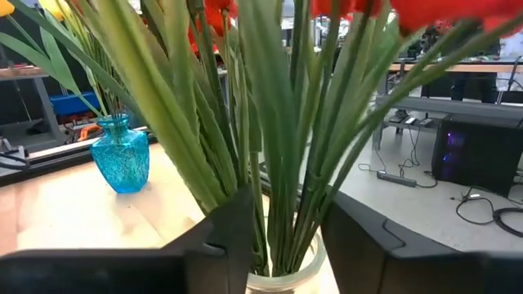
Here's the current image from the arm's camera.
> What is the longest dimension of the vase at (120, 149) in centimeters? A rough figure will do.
13
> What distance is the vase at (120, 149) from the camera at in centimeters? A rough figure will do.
41
